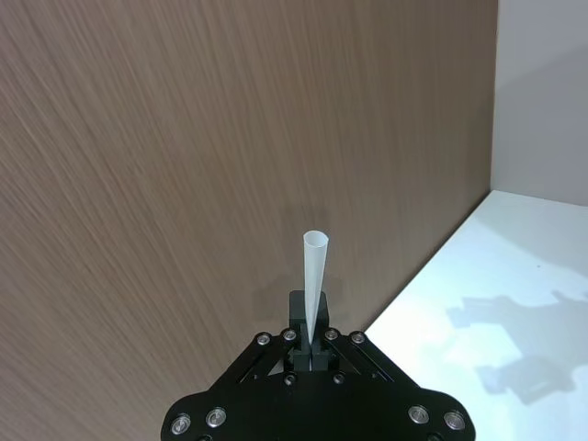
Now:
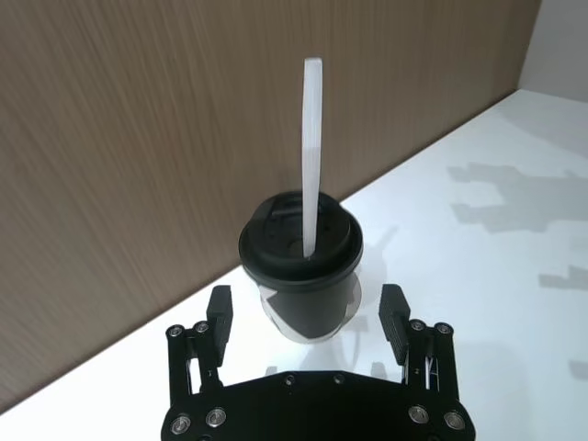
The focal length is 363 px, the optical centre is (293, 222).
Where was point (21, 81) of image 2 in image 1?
[71, 373]
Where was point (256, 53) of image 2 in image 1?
[255, 272]
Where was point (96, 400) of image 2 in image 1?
out of view
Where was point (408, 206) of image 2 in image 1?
[410, 343]
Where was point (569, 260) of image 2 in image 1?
[570, 397]
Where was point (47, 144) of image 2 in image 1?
[91, 409]
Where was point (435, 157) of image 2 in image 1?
[428, 280]
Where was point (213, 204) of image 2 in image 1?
hidden
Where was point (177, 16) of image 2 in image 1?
[189, 276]
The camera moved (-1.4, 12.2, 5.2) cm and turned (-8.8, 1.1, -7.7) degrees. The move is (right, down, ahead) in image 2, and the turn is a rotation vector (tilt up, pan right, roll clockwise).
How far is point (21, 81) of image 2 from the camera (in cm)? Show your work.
Same point in image 1: (71, 373)
Lens distortion: small
With the camera's turn undone = (71, 373) rotated by (8.8, -1.1, 7.7) degrees = (57, 283)
Parallax in y = 283 − 81 = 202 px
Pixels from centre = 283 − 222 = 61 px
Depth = (focal length × move down − pixels from centre × move ahead) / parallax = (363 × 12.2 − 61 × 5.2) / 202 = (4428.6 − 317.2) / 202 = 4111.4 / 202 = 20.4 cm
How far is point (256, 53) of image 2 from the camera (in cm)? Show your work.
Same point in image 1: (255, 272)
Lens distortion: small
With the camera's turn undone = (255, 272) rotated by (8.8, -1.1, 7.7) degrees = (246, 210)
Parallax in y = 210 − 53 = 157 px
Pixels from centre = 210 − 222 = -12 px
Depth = (focal length × move down − pixels from centre × move ahead) / parallax = (363 × 12.2 − (-12) × 5.2) / 157 = (4428.6 − (-62.4)) / 157 = 4491 / 157 = 28.6 cm
